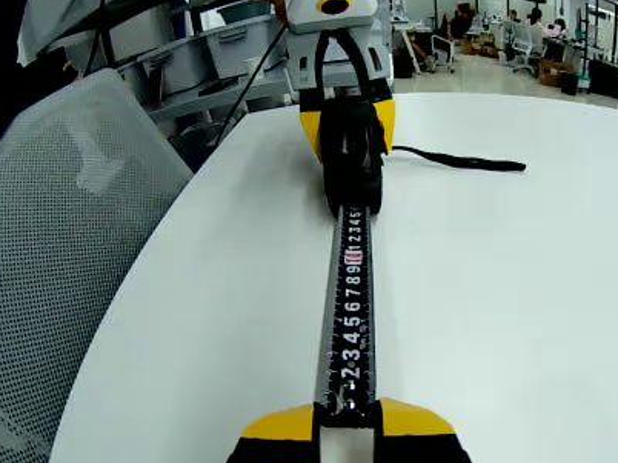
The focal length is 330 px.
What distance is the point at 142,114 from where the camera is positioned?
0.35m

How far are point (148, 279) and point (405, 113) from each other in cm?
40.0

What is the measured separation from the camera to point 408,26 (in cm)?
344.4

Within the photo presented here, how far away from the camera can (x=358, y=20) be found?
23.7 centimetres

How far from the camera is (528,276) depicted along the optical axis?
17.3 cm

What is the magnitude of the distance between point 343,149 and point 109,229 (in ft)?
0.81

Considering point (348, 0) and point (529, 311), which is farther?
point (348, 0)

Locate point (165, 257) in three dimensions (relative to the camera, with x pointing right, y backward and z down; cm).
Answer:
(-12.6, -26.4, 2.1)

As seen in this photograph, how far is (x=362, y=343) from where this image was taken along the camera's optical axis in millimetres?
146

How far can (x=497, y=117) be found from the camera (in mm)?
399

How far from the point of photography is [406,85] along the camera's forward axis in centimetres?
340.5

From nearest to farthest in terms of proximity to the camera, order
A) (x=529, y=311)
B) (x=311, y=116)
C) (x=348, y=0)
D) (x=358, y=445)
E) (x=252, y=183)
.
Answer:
(x=358, y=445) → (x=529, y=311) → (x=348, y=0) → (x=311, y=116) → (x=252, y=183)

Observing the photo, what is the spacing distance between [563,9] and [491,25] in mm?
1453

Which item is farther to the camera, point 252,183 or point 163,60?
point 163,60

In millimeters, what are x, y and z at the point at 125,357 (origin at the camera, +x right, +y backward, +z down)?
(-128, -184, 82)

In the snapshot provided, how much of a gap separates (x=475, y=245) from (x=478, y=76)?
453.5cm

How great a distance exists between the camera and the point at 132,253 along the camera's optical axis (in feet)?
1.02

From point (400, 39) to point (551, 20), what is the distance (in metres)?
3.24

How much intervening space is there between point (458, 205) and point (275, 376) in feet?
0.63

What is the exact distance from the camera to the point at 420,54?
12.227ft

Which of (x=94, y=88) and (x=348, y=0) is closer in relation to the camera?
(x=348, y=0)

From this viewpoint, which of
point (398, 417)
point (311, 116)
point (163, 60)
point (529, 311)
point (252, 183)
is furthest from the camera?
point (163, 60)

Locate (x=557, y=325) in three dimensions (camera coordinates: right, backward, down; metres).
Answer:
(0.141, -0.140, 0.053)
